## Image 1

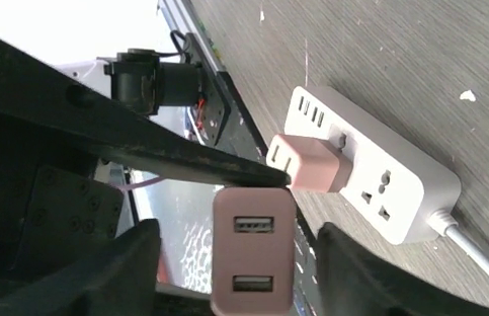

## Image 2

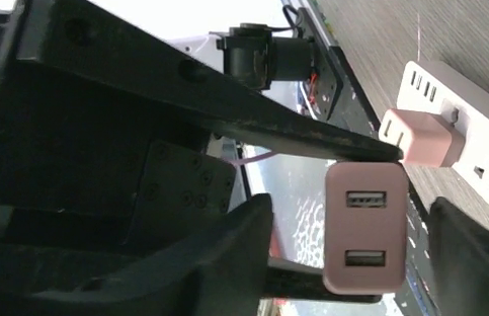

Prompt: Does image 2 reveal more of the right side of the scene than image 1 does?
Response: no

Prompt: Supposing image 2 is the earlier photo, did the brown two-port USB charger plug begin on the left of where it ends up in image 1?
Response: no

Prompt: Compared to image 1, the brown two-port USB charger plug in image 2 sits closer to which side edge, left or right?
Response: right

